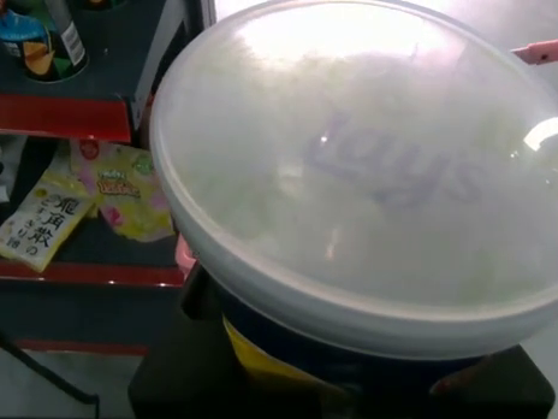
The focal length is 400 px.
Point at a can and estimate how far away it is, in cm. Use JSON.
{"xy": [30, 23], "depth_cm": 34.6}
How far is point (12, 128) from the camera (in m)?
0.413
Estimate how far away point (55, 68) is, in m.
0.389
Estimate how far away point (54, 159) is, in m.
0.845
